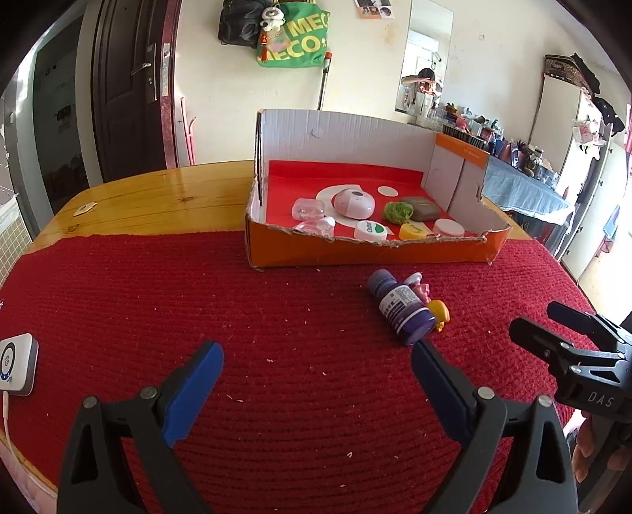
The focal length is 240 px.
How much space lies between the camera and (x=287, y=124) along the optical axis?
29.1 centimetres

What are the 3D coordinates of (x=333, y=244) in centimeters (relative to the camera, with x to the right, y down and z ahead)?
(1.2, -2.1, 17.4)

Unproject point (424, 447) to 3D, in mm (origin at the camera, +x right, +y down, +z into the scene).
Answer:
(62, 99, 103)

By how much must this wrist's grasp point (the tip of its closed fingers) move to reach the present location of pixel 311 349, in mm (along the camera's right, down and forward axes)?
(-3, 13, 19)

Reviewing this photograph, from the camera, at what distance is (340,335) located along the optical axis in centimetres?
15.9

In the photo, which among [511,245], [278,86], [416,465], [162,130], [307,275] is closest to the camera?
[416,465]

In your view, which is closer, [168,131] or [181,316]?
[181,316]

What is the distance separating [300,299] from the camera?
0.179 m

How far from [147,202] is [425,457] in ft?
1.404

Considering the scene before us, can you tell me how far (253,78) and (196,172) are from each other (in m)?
0.971

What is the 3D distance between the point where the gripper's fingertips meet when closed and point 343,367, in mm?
30

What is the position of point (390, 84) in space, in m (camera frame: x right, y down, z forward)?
(0.415, -1.066, 1.007)

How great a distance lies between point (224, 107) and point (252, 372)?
133.8cm

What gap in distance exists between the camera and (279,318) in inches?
6.48

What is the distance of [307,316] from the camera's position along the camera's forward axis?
168mm

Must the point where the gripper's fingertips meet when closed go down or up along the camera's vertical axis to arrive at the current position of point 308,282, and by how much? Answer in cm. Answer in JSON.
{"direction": "up", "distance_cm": 2.8}

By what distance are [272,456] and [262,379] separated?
47 millimetres

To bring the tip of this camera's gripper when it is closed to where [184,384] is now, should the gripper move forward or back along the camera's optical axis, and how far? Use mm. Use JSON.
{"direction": "back", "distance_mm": 58}

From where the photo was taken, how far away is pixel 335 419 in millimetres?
117

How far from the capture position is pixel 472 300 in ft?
0.629

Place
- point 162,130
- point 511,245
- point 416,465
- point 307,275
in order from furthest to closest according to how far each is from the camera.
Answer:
point 162,130 > point 511,245 > point 307,275 > point 416,465

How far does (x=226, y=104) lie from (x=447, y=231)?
1272 mm

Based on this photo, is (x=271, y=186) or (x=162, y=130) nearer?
(x=271, y=186)

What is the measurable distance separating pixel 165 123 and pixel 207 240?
0.856 metres

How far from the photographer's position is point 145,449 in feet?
0.126

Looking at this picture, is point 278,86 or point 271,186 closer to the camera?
point 271,186

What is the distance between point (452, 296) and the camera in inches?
7.73
